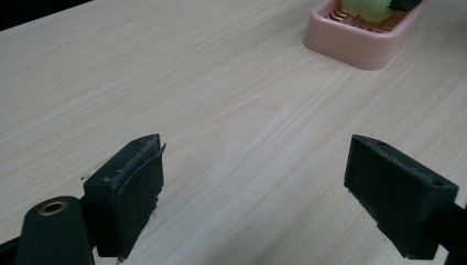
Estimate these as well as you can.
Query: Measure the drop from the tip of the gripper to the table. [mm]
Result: 56 mm
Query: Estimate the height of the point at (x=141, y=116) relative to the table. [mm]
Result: 0 mm
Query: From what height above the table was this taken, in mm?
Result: 151 mm
